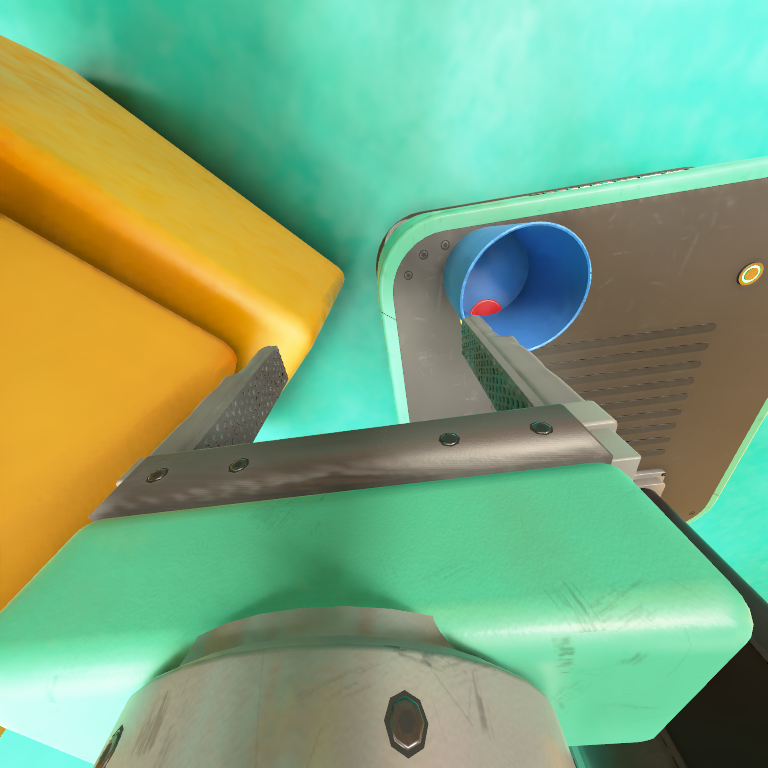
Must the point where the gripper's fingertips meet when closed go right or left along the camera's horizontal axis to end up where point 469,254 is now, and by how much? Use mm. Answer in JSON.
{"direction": "right", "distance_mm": 69}

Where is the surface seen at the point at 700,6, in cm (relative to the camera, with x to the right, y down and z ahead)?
(40.0, -47.7, 37.9)

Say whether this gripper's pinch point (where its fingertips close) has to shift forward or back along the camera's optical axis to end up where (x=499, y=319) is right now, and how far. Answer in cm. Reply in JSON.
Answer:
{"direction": "forward", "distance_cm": 9.9}

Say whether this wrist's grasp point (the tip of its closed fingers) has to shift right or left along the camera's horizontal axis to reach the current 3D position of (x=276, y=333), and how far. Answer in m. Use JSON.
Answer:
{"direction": "left", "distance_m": 0.080}

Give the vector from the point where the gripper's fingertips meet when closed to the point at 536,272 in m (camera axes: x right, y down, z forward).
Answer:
(0.144, -0.078, 0.082)

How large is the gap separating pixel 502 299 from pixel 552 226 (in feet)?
0.34

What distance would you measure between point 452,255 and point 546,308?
91 mm

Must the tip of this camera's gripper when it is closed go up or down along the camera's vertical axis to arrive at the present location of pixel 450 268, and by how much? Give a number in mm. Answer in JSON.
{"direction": "up", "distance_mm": 77}

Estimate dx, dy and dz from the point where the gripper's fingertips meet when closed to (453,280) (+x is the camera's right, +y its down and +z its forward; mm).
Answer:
(63, -61, 52)

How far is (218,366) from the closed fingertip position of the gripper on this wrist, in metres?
0.11

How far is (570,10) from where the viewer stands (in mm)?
378

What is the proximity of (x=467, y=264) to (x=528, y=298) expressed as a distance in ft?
0.33

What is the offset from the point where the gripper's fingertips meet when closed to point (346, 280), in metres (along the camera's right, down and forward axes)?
(-0.058, -0.162, 0.347)

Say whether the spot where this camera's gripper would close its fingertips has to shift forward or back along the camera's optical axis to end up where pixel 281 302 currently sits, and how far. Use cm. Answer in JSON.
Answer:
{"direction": "forward", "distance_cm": 6.7}

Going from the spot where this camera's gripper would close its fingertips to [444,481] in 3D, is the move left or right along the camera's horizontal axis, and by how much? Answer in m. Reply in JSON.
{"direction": "right", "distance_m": 0.020}

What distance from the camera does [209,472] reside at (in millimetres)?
71

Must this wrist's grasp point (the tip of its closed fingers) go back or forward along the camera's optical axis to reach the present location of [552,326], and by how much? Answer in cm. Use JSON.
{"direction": "forward", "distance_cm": 4.9}

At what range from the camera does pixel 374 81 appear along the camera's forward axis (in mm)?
406

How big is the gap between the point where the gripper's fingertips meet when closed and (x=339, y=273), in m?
0.34

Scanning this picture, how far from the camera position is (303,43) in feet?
1.27
